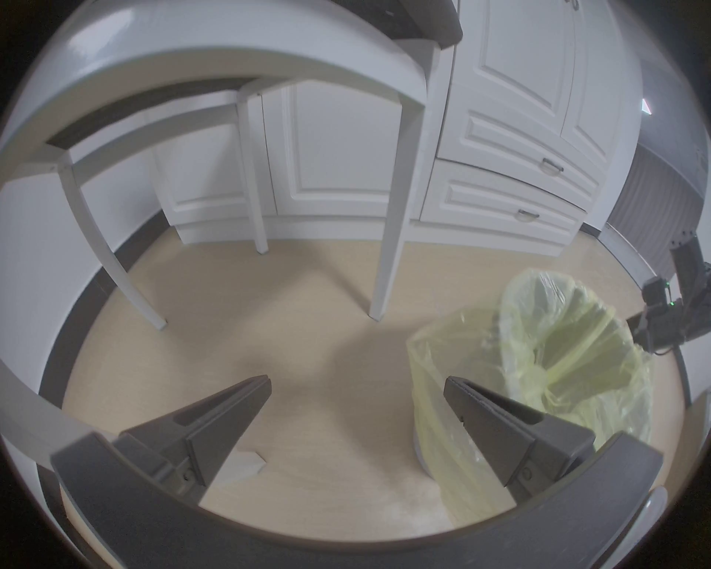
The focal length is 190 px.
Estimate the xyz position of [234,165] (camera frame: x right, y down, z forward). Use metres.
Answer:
(-0.296, -0.294, 0.377)

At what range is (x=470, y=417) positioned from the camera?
64 mm

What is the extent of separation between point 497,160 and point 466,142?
109 millimetres

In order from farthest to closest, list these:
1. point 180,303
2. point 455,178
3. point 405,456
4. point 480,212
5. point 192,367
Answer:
point 480,212
point 455,178
point 180,303
point 192,367
point 405,456

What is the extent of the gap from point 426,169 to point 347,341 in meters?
0.441

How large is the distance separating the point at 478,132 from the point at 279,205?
54.1 centimetres

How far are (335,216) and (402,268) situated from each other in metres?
0.233

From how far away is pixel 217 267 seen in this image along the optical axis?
0.464m

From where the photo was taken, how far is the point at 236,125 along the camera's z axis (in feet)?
0.895

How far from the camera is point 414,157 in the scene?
0.172 metres

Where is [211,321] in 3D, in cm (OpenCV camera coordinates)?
(-30.5, 7.7, 34.6)

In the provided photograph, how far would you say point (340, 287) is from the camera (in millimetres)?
437

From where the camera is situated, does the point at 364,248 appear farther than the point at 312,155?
Yes

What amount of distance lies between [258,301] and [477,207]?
0.644 metres

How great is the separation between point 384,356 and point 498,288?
40.4 cm

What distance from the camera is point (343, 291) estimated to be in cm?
42.8

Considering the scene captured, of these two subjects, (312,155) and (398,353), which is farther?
(312,155)

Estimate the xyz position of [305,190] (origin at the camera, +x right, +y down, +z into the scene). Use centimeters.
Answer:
(-12.6, -24.3, 45.1)

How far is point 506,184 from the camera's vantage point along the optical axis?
1.396 feet

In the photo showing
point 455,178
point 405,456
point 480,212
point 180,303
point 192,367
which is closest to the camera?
point 405,456

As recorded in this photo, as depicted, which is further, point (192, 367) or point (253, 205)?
point (253, 205)

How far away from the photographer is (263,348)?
320 mm

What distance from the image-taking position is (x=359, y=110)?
1.051 ft
